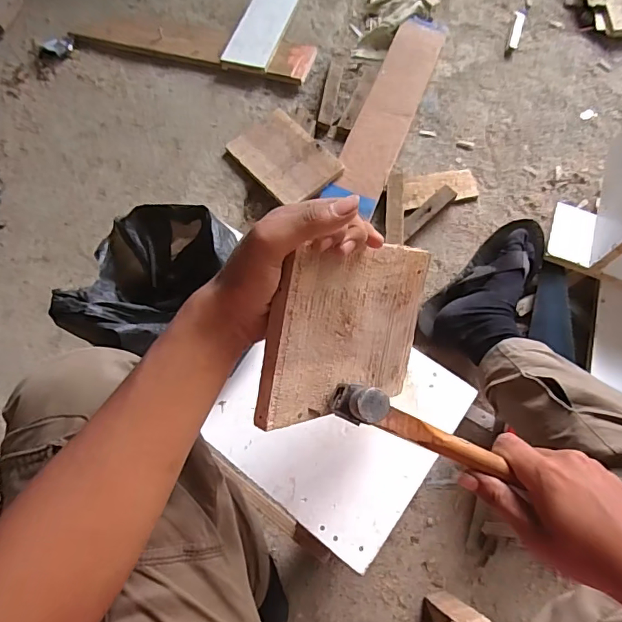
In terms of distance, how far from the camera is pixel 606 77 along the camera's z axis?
103.5cm

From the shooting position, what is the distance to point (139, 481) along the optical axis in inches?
11.06

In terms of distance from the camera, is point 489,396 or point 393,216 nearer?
point 489,396

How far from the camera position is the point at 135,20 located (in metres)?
1.103

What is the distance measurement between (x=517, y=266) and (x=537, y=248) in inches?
2.86

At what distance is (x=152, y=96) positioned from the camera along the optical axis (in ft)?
3.327

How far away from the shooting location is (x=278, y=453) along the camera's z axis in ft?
1.613

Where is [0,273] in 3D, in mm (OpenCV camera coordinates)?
(-566, -68, 850)

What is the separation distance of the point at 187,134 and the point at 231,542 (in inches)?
32.16

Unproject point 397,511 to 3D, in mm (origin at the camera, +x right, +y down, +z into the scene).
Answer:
(86, 200, 467)

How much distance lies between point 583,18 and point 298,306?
3.917 ft

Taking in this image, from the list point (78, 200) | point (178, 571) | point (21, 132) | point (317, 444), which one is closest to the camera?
point (178, 571)

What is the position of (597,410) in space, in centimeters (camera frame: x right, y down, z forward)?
(33.2, 11.6, 55.0)

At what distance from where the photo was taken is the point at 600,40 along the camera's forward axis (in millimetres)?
1067

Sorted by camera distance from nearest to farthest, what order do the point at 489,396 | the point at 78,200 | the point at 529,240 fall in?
the point at 489,396 < the point at 529,240 < the point at 78,200

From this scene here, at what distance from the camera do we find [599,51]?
106.1 centimetres

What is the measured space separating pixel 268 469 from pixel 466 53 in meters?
1.024

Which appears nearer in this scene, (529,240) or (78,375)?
(78,375)

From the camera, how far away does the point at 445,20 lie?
3.596 feet

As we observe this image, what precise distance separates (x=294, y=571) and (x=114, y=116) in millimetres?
946

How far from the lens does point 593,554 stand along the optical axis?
29.7cm

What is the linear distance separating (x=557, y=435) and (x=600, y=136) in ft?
2.345

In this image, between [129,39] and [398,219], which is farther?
[129,39]
